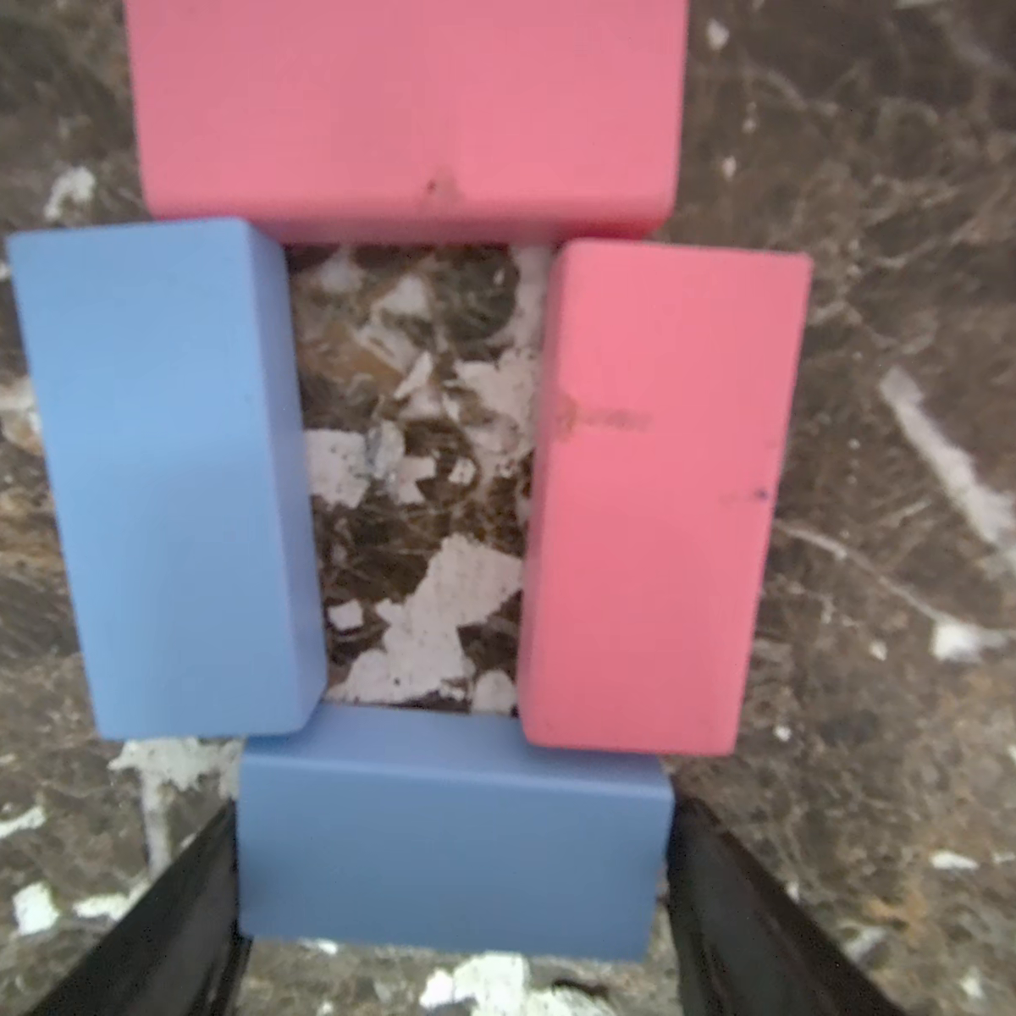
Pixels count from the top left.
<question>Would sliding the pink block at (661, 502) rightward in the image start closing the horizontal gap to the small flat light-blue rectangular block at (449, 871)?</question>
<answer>no</answer>
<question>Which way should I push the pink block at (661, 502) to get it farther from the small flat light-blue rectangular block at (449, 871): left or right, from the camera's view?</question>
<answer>right</answer>
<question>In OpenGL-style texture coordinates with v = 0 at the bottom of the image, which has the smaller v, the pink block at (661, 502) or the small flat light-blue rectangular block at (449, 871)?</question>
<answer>the small flat light-blue rectangular block</answer>
